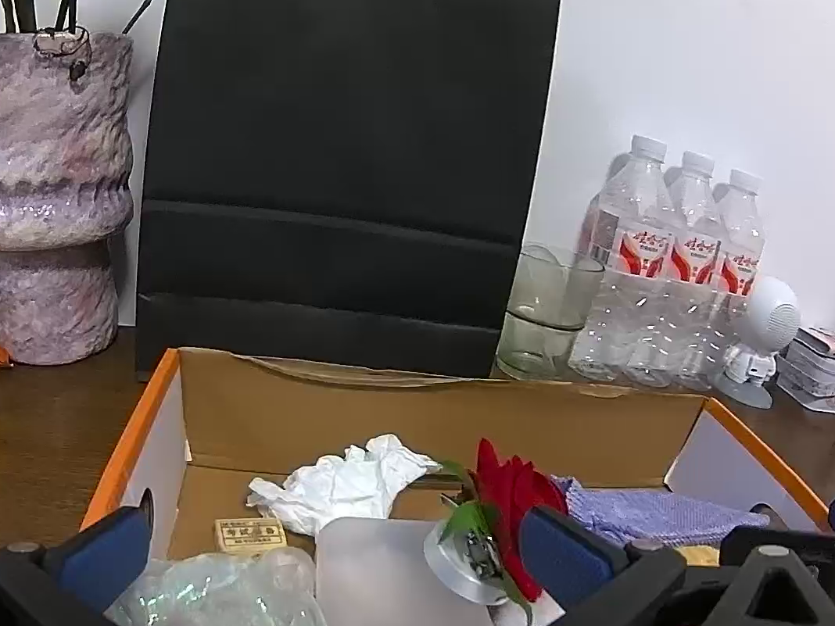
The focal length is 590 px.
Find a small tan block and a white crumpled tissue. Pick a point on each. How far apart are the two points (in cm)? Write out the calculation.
Small tan block: pixel (247, 534), depth ≈ 25.3 cm
White crumpled tissue: pixel (355, 481), depth ≈ 26.8 cm
Offset in the image plane ≈ 5.3 cm
Depth offset = 26.8 - 25.3 = 1.5 cm
Straight-line distance = sqrt(offset in the image plane^2 + depth offset^2) = sqrt(5.3^2 + 1.5^2) = 5.5 cm
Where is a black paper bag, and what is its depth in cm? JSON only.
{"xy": [347, 157], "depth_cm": 34.7}
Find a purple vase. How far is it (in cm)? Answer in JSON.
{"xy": [46, 196], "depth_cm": 33.3}
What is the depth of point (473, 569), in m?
0.193
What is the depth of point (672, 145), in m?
0.453
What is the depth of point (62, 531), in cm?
25.3
